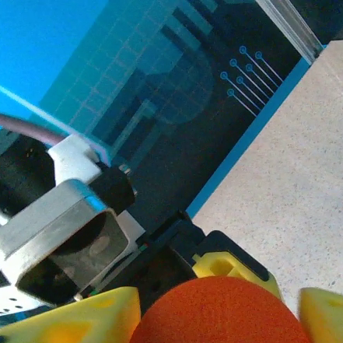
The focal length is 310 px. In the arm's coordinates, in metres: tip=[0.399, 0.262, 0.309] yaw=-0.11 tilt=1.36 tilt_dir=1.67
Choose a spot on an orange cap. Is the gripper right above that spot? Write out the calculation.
Orange cap: at (218, 319)
Going straight down, the gripper lands at: (219, 302)
Error right in the picture ≈ 0.008 m
Error up in the picture ≈ -0.011 m
Picture right, in the arm's axes = (cos(yaw), sin(yaw)) = (cos(-0.11), sin(-0.11)) = (0.994, -0.110)
Picture up, in the arm's axes = (-sin(yaw), cos(yaw)) = (0.110, 0.994)
Move = error right × picture right + error up × picture up = 0.008 × (0.994, -0.110) + (-0.011) × (0.110, 0.994) = (0.007, -0.012) m
Goal = tip + move = (0.399, 0.262) + (0.007, -0.012) = (0.406, 0.250) m
Length of the move = √(0.007² + (-0.012)²) = 0.014 m
Lined up (within 0.02 m)? 0.014 < 0.02, so yes
